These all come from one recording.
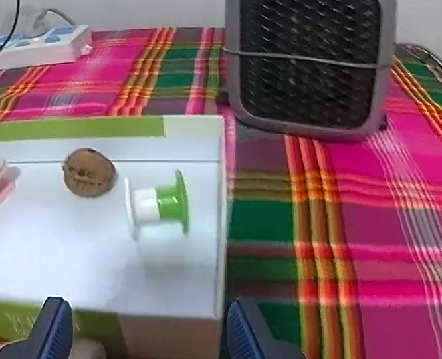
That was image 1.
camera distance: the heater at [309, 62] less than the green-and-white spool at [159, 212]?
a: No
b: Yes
a
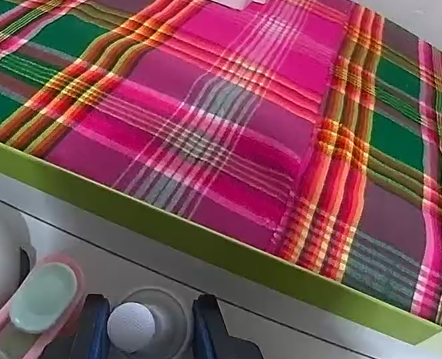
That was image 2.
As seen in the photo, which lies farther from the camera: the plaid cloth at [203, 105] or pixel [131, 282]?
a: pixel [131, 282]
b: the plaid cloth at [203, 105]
b
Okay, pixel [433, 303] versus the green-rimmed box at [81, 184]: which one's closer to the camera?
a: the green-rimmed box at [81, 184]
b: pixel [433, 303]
a
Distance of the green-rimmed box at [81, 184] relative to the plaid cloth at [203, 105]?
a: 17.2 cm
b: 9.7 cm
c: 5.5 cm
b
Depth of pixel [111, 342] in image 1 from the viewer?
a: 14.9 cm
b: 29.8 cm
a
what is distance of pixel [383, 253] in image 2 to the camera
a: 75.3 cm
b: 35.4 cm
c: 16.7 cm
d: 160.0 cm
c
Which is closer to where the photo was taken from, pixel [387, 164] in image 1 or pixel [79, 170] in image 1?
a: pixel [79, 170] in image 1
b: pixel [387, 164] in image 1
a
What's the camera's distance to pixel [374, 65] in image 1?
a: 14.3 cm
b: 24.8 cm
b
